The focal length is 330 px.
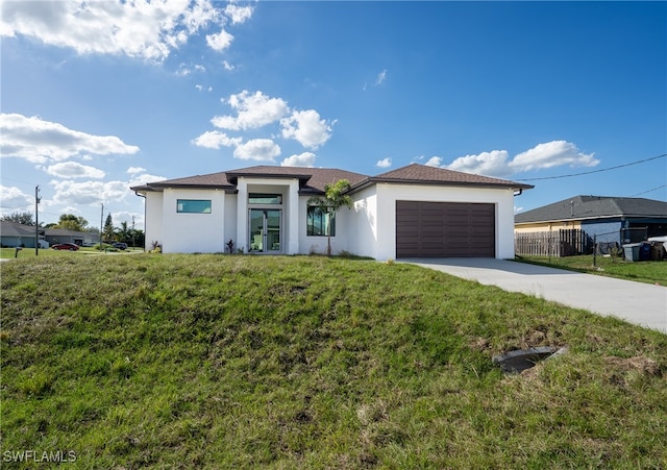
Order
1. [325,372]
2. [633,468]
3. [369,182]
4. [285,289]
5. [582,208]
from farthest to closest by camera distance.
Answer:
[582,208] → [369,182] → [285,289] → [325,372] → [633,468]

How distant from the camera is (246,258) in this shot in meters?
9.66

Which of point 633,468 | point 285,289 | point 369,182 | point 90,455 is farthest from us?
point 369,182

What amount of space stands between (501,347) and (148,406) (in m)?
4.76

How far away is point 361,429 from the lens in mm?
3518

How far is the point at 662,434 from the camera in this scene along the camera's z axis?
120 inches

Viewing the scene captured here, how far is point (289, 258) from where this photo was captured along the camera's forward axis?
395 inches

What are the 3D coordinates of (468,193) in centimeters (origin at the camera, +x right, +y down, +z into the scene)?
(546, -169, 1331)

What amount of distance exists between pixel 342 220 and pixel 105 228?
6285cm

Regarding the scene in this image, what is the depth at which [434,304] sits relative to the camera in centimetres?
614

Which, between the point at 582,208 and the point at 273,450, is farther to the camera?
the point at 582,208

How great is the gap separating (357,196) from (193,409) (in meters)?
11.9

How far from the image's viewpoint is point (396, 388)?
421 cm

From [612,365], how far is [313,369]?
381 cm

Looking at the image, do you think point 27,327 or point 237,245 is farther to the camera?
point 237,245

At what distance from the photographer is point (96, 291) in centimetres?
620

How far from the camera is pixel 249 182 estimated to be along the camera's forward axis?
14297 millimetres

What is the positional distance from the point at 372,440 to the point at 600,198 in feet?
93.5

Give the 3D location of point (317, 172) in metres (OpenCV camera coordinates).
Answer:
(-0.95, -3.66, 19.27)

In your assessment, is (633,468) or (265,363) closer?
(633,468)

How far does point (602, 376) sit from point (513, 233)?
35.4 ft

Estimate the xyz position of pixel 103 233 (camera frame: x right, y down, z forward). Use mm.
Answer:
(-42220, -191, 60469)

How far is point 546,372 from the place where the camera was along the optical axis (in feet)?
13.6
